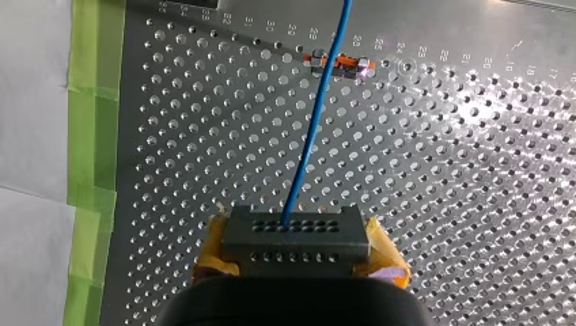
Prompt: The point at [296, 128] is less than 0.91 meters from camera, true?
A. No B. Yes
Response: B. Yes

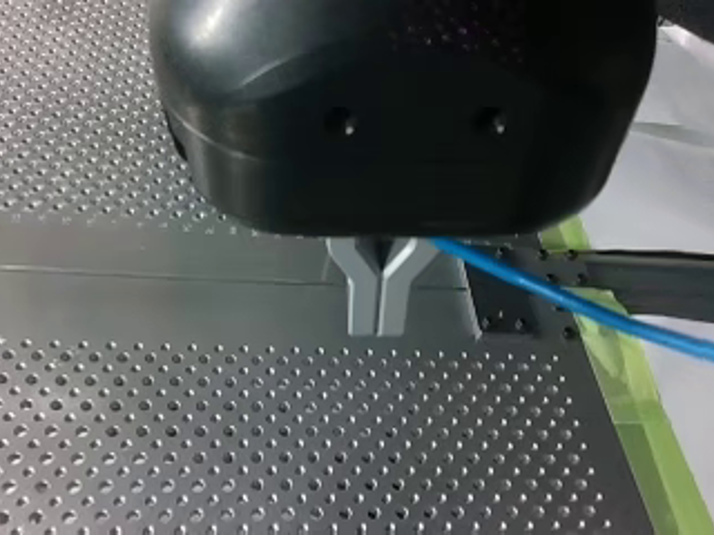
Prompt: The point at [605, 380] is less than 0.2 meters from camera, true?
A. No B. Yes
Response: A. No

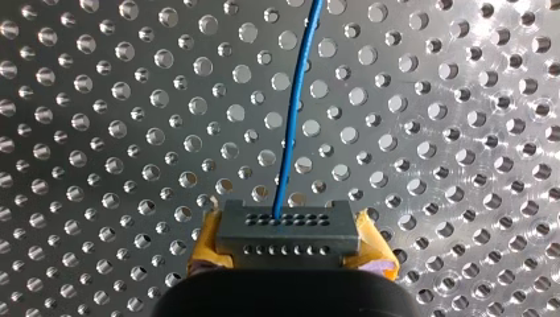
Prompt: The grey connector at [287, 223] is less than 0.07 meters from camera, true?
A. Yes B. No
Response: B. No

